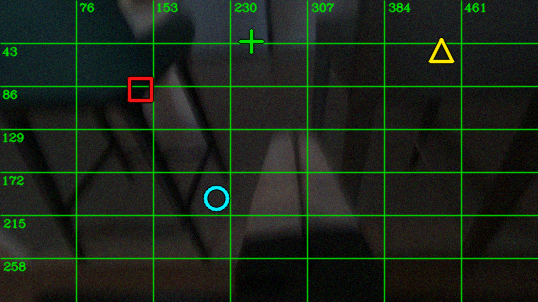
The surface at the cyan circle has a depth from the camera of 1023 millimetres.
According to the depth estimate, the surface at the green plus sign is 2072 millimetres from the camera.
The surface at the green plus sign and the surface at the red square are 1721 millimetres apart.
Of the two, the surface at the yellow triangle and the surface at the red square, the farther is the surface at the red square.
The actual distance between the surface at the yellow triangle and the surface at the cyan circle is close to 836 millimetres.
